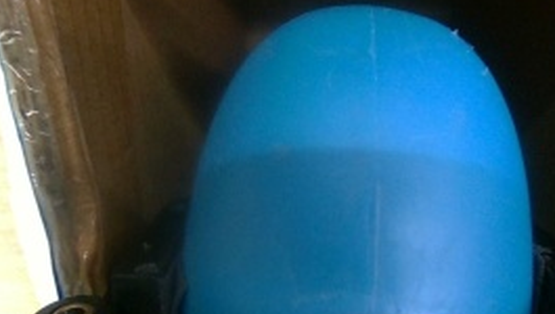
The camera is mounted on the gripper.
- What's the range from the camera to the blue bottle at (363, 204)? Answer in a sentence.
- Along the camera's viewing axis, the blue bottle at (363, 204) is 67 millimeters out.
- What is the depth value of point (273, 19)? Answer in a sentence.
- Along the camera's viewing axis, point (273, 19) is 224 millimeters out.
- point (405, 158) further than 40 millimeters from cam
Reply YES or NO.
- YES
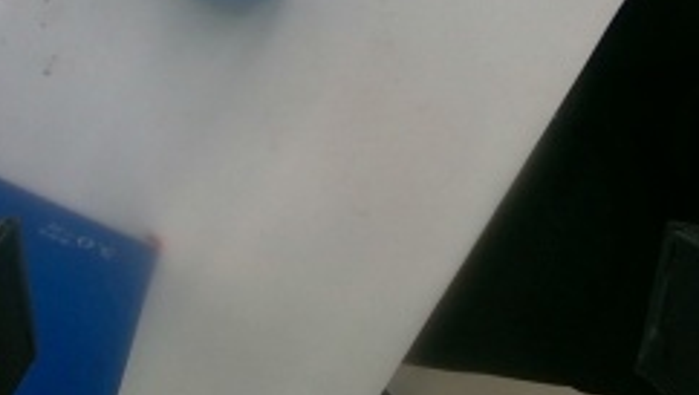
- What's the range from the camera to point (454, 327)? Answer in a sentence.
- Along the camera's viewing axis, point (454, 327) is 473 millimeters out.
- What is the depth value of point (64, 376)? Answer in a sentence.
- Along the camera's viewing axis, point (64, 376) is 179 millimeters out.
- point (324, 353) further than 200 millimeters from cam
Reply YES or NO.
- YES
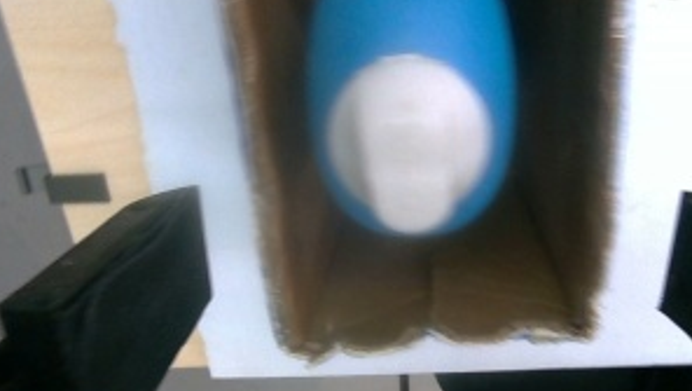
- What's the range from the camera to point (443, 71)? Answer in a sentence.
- Along the camera's viewing axis, point (443, 71) is 96 millimeters out.
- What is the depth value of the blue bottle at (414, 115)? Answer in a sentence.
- Along the camera's viewing axis, the blue bottle at (414, 115) is 94 millimeters out.
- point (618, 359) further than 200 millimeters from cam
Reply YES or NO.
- YES
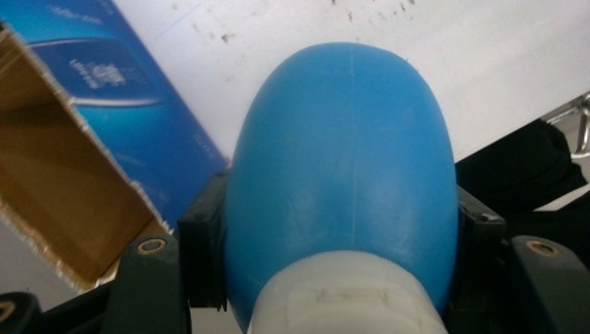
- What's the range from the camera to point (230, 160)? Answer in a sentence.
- Along the camera's viewing axis, point (230, 160) is 363 millimeters out.
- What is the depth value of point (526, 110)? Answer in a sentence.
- Along the camera's viewing axis, point (526, 110) is 338 millimeters out.
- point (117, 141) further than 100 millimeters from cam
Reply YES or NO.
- YES
